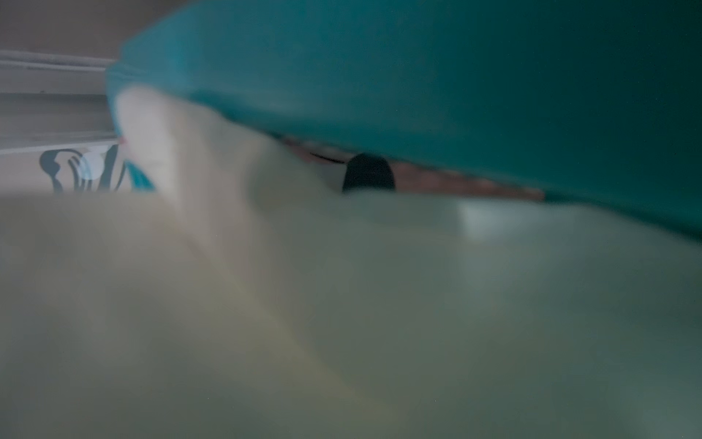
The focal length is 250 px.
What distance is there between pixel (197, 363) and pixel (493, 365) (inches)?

4.1

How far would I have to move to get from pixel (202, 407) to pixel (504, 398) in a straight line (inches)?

3.8

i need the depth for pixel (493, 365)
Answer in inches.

3.1

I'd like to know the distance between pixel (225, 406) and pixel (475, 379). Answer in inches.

3.2

